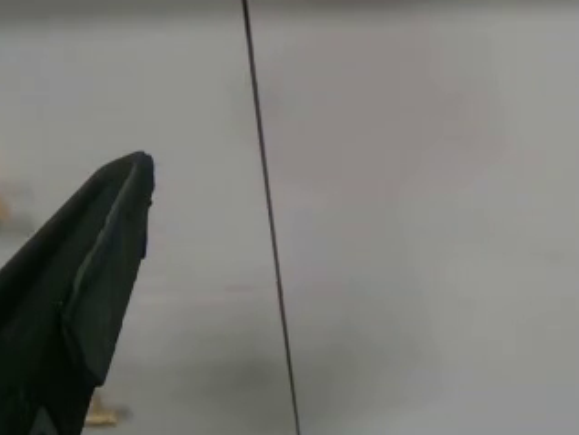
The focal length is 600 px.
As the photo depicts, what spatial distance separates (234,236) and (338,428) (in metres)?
0.355

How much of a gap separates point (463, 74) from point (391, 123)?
1.81 inches

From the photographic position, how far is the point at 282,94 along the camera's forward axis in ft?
0.974

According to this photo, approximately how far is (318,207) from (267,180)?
0.039 m

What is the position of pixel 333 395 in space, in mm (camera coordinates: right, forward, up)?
(43, 590, -172)

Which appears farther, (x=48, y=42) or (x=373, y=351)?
(x=373, y=351)

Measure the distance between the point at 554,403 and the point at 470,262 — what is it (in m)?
0.310

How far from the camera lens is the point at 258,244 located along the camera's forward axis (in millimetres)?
395

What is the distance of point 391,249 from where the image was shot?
0.405 m

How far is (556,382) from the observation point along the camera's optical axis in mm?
589

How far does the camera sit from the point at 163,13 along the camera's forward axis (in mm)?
259

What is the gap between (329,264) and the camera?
41.6 centimetres

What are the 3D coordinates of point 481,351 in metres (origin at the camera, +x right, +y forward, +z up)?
(0.171, 0.530, -0.120)

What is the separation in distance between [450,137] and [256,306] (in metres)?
0.203

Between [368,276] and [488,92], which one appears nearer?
[488,92]

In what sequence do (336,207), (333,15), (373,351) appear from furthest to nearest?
(373,351)
(336,207)
(333,15)

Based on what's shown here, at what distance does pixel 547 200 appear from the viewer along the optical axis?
0.370m

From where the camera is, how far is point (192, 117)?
12.10 inches

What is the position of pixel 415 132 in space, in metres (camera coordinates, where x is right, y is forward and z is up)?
(0.069, 0.321, 0.047)

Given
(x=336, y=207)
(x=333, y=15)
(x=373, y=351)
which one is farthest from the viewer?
(x=373, y=351)

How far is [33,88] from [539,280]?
14.27 inches

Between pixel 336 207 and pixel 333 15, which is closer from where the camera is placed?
pixel 333 15

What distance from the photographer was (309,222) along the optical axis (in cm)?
37.8
